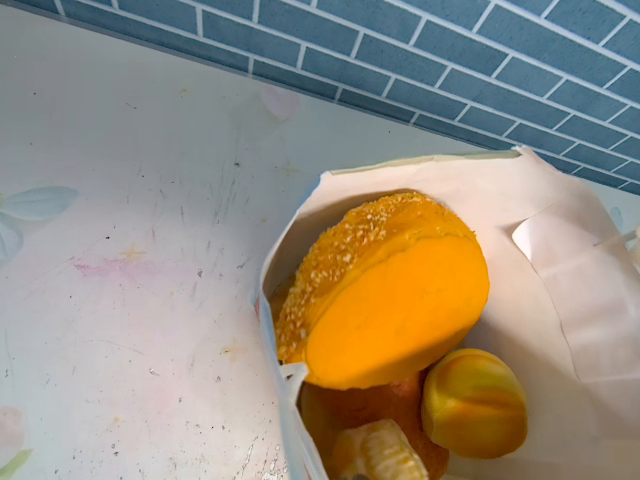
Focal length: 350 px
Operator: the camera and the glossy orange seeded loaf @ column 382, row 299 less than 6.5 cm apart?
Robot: No
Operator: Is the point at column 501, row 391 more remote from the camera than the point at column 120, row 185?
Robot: No
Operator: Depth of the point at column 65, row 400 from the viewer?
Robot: About 31.6 cm
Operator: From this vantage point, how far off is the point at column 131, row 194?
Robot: About 40.5 cm
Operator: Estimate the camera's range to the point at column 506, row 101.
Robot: About 52.2 cm
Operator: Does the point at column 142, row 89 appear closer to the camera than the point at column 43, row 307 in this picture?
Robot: No
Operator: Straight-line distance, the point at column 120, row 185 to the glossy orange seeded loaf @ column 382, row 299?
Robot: About 35.6 cm
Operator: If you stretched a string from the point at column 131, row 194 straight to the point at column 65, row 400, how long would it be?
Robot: About 19.7 cm
